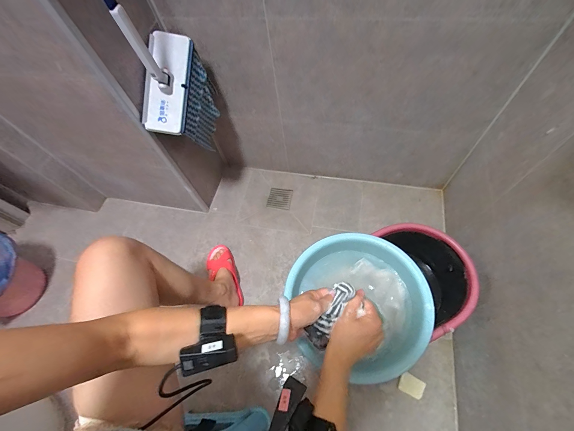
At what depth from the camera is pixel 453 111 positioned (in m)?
0.715

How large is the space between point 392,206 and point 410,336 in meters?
0.576

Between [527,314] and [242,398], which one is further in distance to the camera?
[242,398]

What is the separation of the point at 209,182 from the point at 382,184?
2.225 feet

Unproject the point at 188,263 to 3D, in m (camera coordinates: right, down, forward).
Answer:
(-0.355, 0.175, 0.954)

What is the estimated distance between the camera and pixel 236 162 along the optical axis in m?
1.142

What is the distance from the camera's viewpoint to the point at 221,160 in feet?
3.909

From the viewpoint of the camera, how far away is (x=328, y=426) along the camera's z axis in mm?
331

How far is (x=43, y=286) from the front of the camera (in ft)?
3.238

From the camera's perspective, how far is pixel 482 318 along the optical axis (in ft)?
2.069

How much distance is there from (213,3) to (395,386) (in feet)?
3.610

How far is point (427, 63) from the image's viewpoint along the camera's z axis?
2.051ft

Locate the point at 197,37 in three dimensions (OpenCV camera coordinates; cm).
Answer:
(-24.7, -48.9, 72.3)

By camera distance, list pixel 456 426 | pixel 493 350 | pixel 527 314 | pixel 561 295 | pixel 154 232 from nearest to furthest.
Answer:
pixel 561 295, pixel 527 314, pixel 493 350, pixel 456 426, pixel 154 232

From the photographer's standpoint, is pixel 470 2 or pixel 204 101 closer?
pixel 470 2

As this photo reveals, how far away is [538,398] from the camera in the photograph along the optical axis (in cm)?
44.4

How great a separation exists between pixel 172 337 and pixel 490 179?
0.796 metres

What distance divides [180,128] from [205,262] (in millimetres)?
491

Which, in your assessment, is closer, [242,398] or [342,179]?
[242,398]

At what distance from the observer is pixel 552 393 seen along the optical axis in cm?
41.8

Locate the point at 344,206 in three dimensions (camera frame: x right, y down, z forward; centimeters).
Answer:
(22.6, -3.6, 103.2)

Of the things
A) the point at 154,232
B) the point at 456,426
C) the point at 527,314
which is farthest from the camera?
the point at 154,232

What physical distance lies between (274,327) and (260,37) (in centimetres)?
68.3
